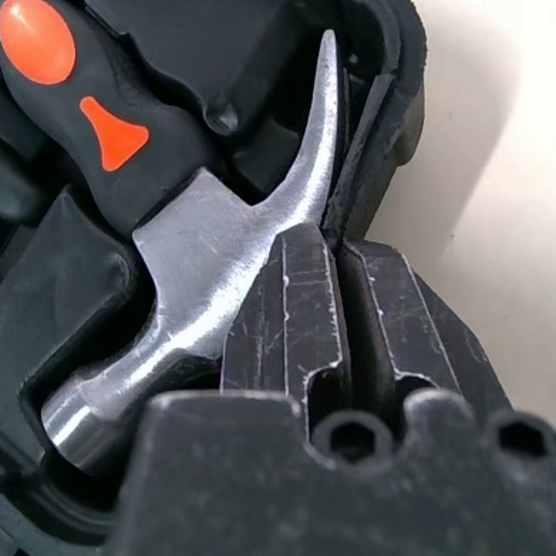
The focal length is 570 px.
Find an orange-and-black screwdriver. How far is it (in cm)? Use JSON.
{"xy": [137, 148], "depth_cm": 10.6}
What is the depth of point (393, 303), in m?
0.07
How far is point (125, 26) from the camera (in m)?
0.12
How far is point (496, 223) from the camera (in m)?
0.12
